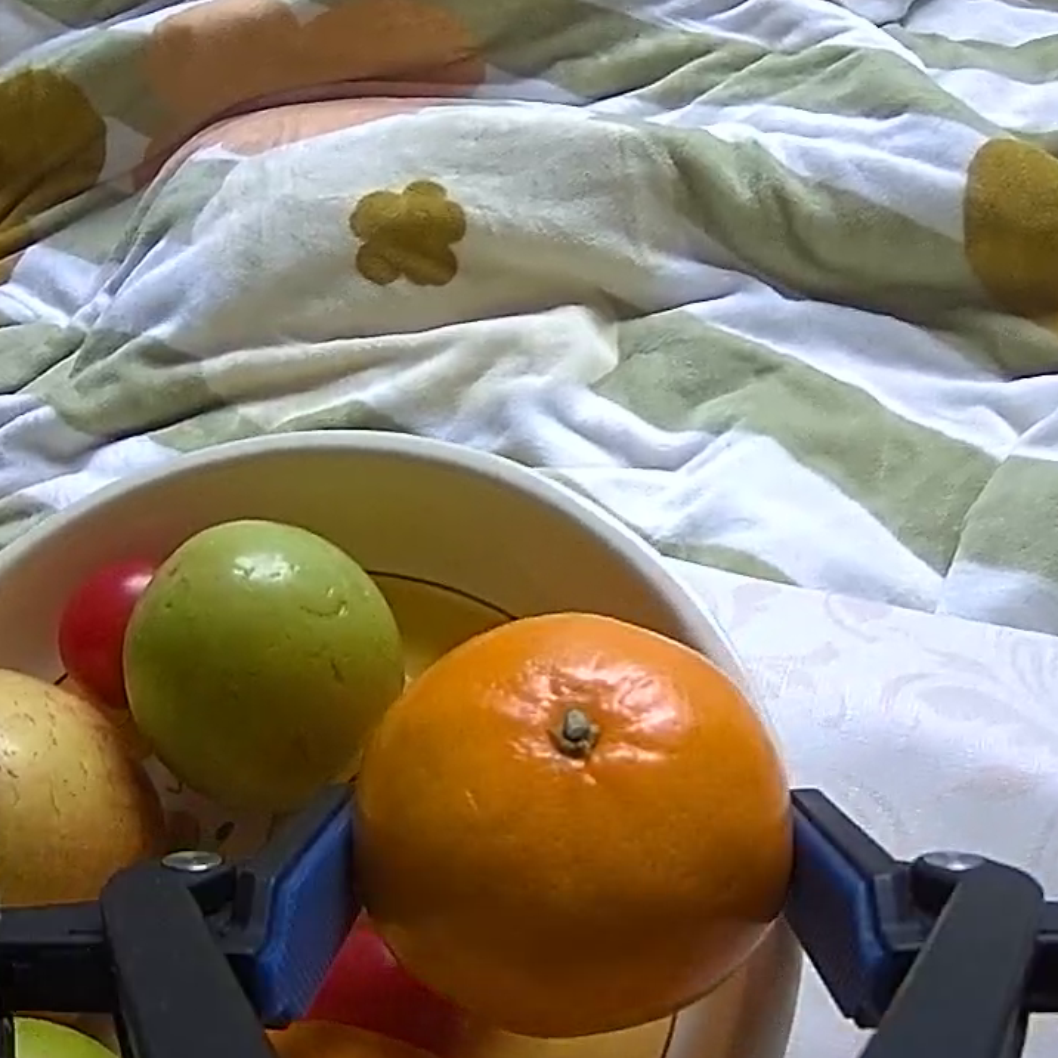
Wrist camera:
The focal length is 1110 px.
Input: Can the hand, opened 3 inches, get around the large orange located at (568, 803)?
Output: Yes.
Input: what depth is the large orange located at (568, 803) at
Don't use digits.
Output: Five inches.
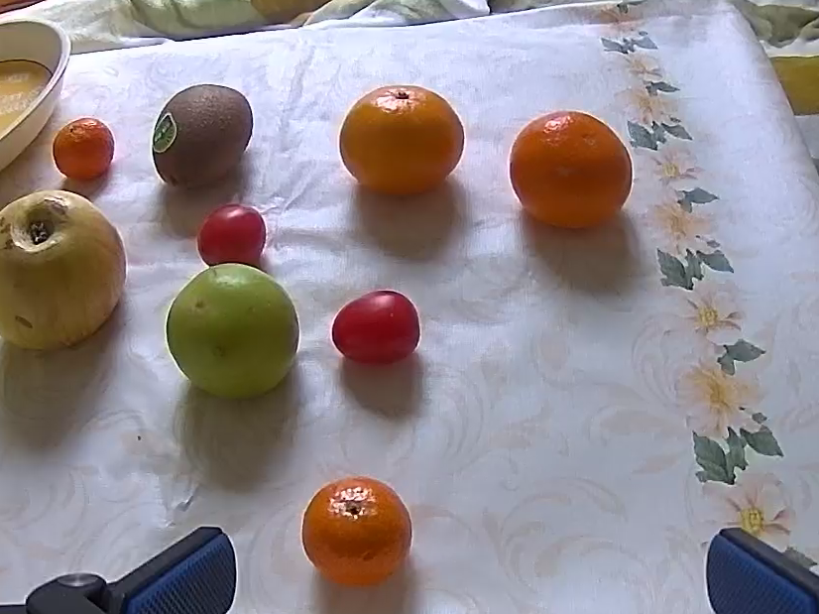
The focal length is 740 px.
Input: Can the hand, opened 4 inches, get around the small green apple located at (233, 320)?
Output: Yes.
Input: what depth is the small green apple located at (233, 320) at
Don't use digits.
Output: Ten inches.
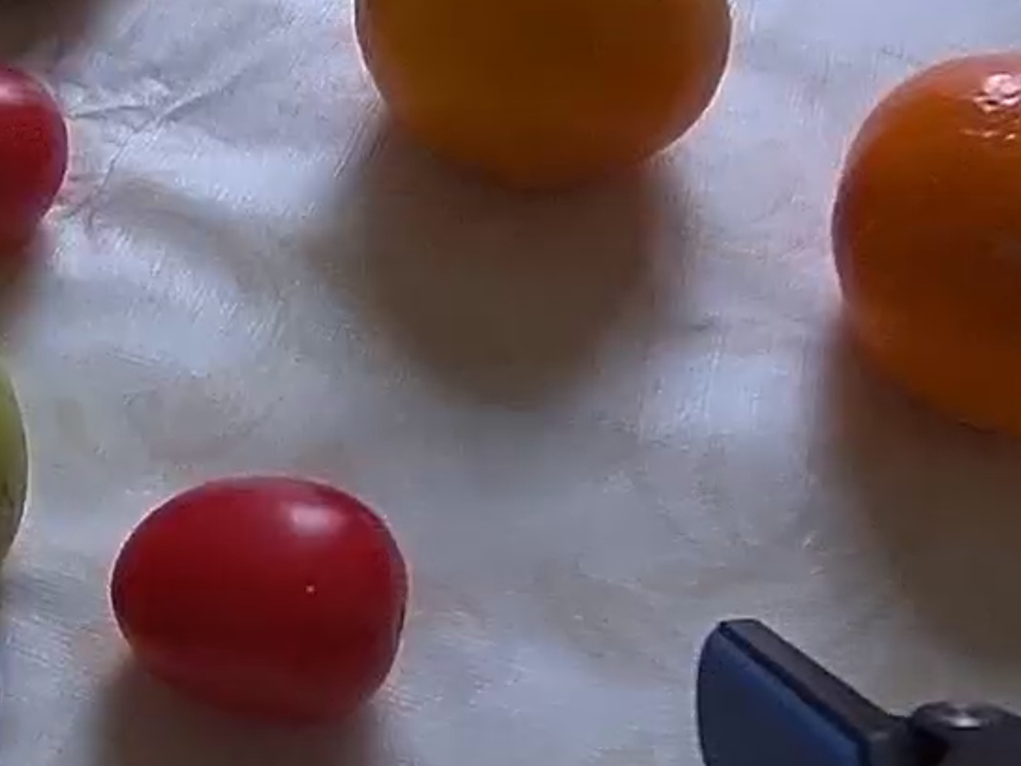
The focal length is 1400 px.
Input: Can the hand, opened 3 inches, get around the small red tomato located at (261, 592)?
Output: Yes.
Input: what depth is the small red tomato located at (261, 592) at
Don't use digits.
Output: Five inches.
